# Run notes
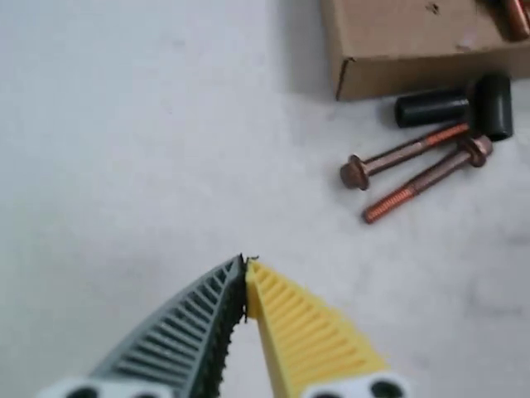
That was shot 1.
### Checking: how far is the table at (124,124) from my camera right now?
About 24.2 centimeters

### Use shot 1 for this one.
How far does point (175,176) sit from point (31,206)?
About 8.7 centimeters

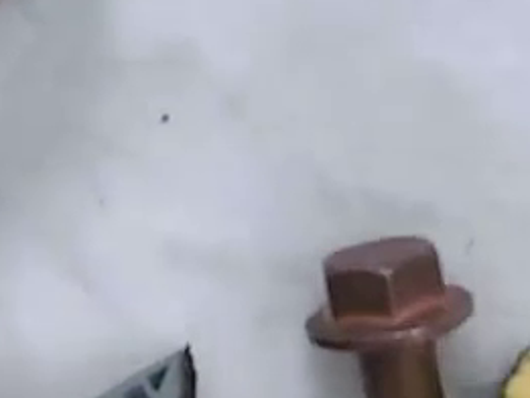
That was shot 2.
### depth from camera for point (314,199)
About 12.7 centimeters

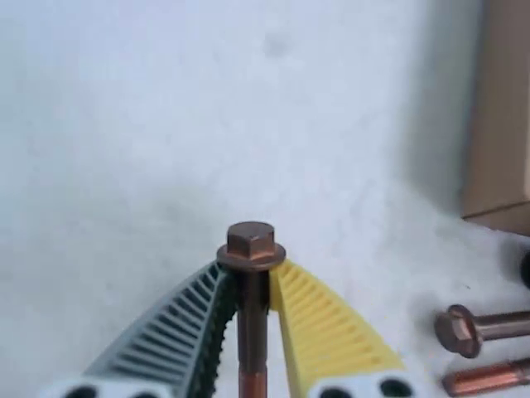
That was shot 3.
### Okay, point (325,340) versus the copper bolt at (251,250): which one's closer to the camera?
Point (325,340)

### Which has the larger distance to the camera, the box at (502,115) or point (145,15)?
Point (145,15)

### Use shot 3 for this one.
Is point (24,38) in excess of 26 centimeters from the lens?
No

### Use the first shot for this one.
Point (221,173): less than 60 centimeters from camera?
Yes

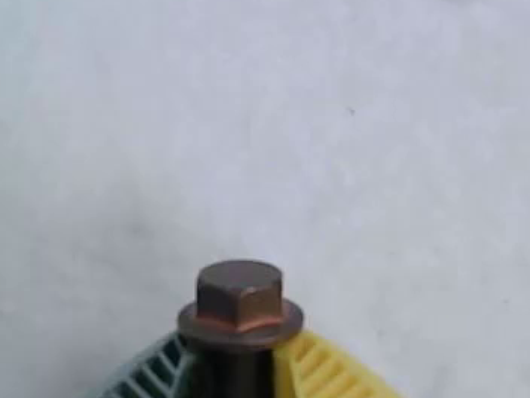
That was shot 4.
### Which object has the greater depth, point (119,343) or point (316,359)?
Point (119,343)

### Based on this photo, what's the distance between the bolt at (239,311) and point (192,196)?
About 6.9 centimeters

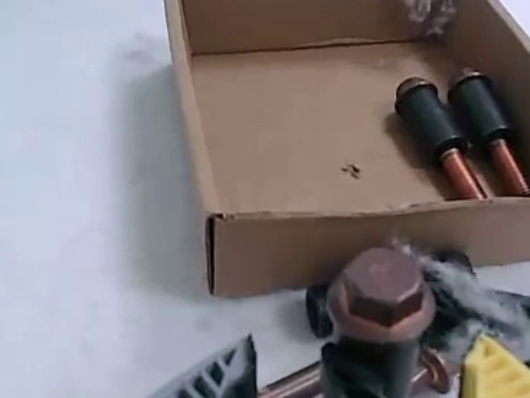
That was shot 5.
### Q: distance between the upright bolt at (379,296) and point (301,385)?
About 9.0 centimeters

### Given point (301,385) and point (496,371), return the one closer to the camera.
Point (496,371)

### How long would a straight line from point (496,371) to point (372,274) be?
About 3.1 centimeters

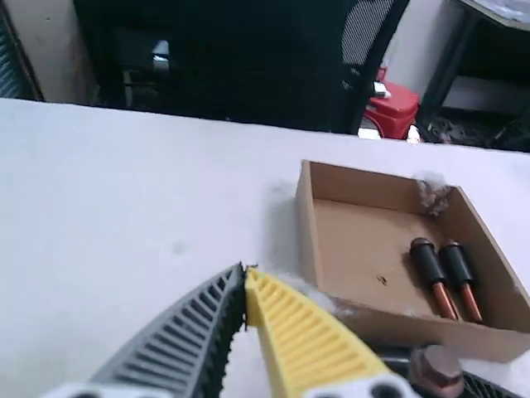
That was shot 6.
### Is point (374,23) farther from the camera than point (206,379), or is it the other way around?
Point (374,23)

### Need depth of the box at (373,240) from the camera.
About 35.1 centimeters

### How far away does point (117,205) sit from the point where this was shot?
About 29.4 centimeters

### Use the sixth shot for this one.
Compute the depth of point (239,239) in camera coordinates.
About 30.8 centimeters

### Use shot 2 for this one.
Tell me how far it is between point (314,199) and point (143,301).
About 2.8 centimeters

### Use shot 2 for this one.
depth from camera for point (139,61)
About 12.6 centimeters

